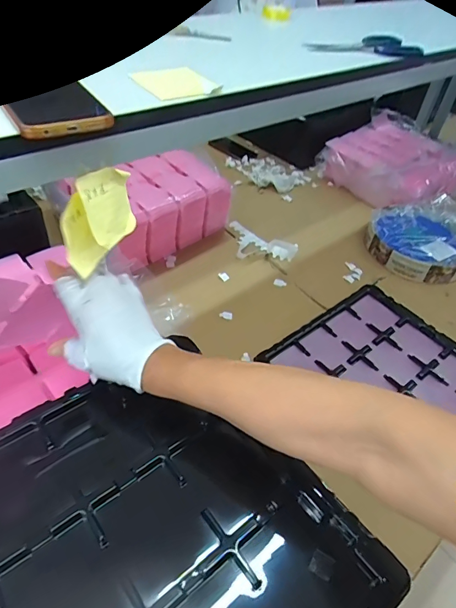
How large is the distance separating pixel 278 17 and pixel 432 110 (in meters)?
0.618

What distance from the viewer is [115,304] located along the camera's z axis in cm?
41.0

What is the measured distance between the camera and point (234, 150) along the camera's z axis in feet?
3.873

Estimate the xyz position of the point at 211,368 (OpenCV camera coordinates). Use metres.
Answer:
(-0.015, 0.059, 0.377)

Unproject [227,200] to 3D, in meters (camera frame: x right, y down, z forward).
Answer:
(-0.001, -0.230, 0.927)

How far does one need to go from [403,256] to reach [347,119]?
0.378 meters

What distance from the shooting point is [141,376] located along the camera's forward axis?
1.277 ft

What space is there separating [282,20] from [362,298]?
0.534m

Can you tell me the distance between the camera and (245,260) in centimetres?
95.3

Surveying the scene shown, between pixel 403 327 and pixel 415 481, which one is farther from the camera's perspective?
pixel 403 327

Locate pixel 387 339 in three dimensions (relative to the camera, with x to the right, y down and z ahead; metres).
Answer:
(0.320, 0.071, 0.833)

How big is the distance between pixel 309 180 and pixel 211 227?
0.344m

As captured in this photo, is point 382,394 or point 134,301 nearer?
point 382,394

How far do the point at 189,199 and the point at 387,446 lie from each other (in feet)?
2.258

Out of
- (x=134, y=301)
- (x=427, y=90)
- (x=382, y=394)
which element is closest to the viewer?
(x=382, y=394)

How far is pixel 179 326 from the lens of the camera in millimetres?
807

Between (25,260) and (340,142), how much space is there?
79.2 centimetres

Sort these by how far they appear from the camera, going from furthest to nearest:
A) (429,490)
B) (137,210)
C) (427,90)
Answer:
(427,90), (137,210), (429,490)

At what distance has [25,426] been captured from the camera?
404 mm

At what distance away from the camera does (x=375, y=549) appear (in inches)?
14.13

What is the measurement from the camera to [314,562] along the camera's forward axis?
0.356 metres

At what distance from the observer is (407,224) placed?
0.970 metres
